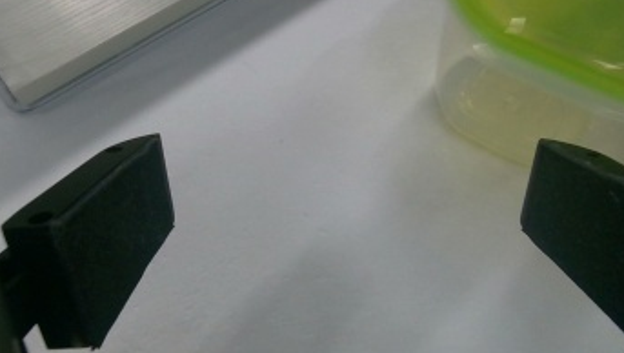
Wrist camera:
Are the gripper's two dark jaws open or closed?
The gripper's jaws are open, with a wide gap between them.
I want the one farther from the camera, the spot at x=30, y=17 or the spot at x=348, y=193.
spot at x=30, y=17
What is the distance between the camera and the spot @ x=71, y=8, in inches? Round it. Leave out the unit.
8
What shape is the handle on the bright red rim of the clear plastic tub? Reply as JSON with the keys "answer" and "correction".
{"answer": null, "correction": "The rim of the clear plastic tub is green, not red, and no handle is visible on it."}
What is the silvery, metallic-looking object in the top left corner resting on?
The white surface
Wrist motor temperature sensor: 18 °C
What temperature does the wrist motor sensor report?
18 °C
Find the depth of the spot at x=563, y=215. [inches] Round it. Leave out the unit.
3
